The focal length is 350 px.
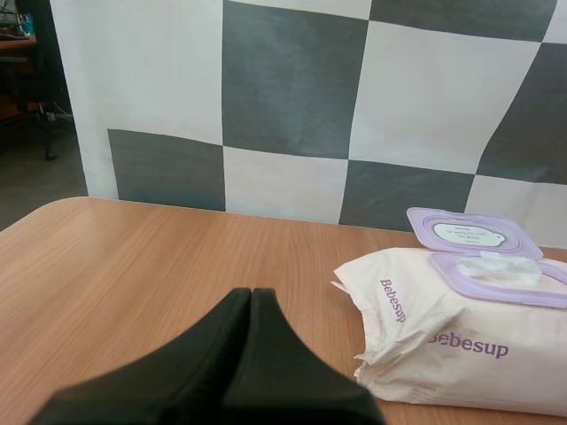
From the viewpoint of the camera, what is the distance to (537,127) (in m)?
0.361

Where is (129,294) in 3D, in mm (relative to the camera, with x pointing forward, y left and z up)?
(313, 146, -75)

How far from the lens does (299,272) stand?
359 millimetres

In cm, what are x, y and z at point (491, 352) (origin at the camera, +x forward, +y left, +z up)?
(20.9, -12.3, -8.7)

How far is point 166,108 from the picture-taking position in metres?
0.409

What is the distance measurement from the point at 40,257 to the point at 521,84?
51.4 centimetres

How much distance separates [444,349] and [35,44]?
3.308 m

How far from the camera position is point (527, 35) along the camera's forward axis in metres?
0.309

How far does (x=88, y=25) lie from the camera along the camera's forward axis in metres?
0.379

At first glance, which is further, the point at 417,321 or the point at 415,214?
the point at 415,214

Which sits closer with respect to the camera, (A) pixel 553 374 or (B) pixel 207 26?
(A) pixel 553 374

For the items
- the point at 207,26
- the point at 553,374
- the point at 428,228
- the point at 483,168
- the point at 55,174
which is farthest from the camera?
the point at 55,174

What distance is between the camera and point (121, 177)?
466mm

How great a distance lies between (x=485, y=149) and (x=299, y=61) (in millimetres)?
234

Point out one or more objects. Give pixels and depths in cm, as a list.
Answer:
- pack [461,331]: 21.2 cm

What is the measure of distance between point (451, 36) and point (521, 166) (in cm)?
17.7

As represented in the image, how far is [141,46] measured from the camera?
37.9cm

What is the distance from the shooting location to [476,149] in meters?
0.395
